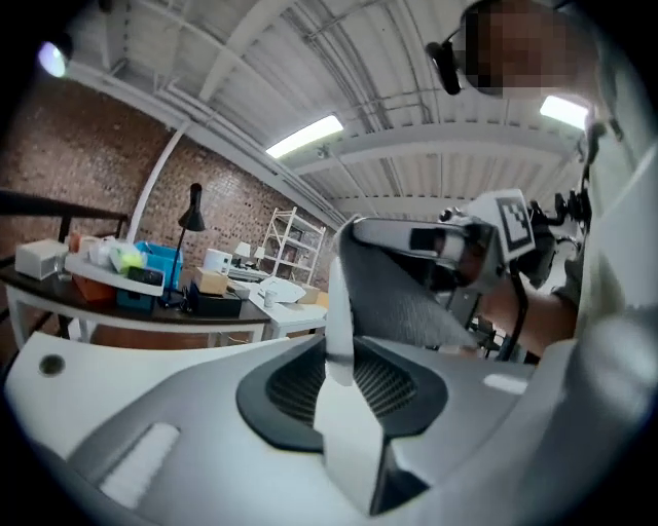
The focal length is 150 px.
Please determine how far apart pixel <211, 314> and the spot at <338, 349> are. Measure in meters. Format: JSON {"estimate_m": 0.67}
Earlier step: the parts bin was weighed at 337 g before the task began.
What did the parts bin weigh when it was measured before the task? The parts bin weighed 337 g.
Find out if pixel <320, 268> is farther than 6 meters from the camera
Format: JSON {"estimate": false}
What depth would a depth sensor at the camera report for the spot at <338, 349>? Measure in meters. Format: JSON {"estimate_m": 0.10}
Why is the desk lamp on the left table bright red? It isn't red; it's black.
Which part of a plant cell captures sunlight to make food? The chloroplast
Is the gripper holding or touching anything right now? Unclear; a dark grey piece is against its pale finger.
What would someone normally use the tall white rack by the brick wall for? Storing things on its shelves
